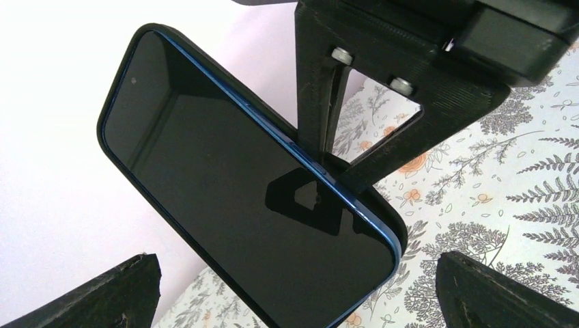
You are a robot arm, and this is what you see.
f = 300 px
[request] Teleop check — nudging the hand 6 cm forward, would it still be short of the black phone case at x=371, y=197? Reply YES or NO.
[reply] NO
[request] Shift needed to aim at the black phone case at x=371, y=197, excluding any forward motion in centimeters?
[reply] Shift 2.9 cm to the right and 1.1 cm up.
